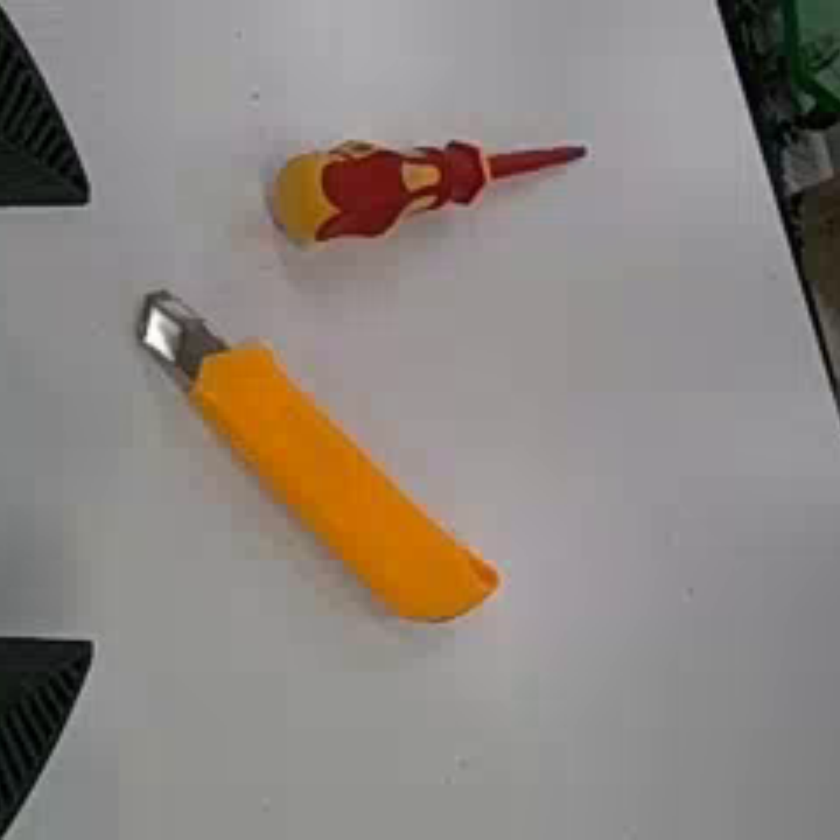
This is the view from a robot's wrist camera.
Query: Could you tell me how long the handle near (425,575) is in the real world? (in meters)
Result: 0.12 meters.
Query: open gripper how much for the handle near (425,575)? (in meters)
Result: 0.03 meters.
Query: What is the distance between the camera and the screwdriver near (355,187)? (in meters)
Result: 0.25 meters.
